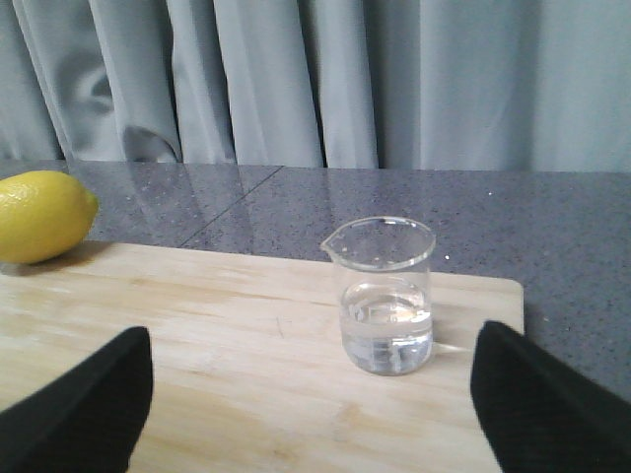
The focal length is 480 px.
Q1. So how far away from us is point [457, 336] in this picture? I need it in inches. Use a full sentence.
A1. The distance from the camera to point [457, 336] is 9.6 in.

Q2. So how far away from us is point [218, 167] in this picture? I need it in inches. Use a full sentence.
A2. The distance from the camera to point [218, 167] is 24.5 in.

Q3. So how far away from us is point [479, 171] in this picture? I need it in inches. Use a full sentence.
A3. The distance from the camera to point [479, 171] is 19.9 in.

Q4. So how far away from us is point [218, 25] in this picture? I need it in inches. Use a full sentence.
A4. The distance from the camera to point [218, 25] is 21.6 in.

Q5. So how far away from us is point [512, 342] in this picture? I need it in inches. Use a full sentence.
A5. The distance from the camera to point [512, 342] is 4.0 in.

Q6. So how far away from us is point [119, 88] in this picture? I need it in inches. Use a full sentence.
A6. The distance from the camera to point [119, 88] is 24.1 in.

